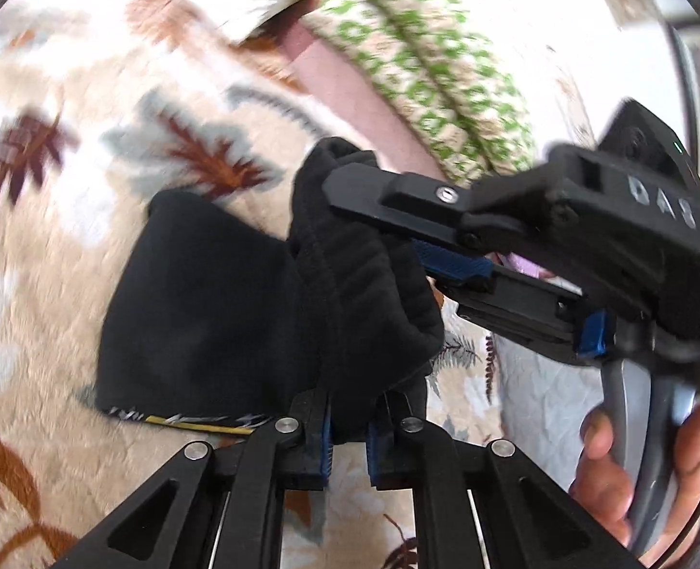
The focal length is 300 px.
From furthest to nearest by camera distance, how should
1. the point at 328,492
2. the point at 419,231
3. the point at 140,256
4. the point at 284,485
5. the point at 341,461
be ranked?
the point at 341,461 → the point at 328,492 → the point at 140,256 → the point at 419,231 → the point at 284,485

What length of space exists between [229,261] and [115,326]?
0.243ft

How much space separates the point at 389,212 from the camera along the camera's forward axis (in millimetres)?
91

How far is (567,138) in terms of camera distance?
2.211ft

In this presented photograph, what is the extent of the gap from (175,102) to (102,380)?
219 millimetres

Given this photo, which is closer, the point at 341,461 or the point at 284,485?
the point at 284,485

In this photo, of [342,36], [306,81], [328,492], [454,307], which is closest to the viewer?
[328,492]

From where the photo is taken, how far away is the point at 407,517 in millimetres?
198

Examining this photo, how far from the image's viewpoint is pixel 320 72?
1.309 ft

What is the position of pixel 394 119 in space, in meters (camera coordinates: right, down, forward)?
(0.078, -0.291, 0.461)

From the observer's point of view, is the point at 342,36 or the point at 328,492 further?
the point at 342,36

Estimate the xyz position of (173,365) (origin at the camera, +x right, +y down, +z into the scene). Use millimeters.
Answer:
(-81, 37, 116)

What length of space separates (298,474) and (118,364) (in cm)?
9.3

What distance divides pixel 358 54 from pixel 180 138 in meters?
0.320

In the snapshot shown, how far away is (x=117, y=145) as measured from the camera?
130 millimetres

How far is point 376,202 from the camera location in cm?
9.2

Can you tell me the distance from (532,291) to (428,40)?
1.213 feet

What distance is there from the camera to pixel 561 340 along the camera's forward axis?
11.6cm

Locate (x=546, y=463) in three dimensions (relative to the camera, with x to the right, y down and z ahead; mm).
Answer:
(383, 345, 403)

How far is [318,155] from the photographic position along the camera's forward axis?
106 millimetres

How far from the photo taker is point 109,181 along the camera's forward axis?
0.398 feet

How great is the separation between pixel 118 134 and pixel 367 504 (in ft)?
1.031

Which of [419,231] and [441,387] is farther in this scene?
[441,387]
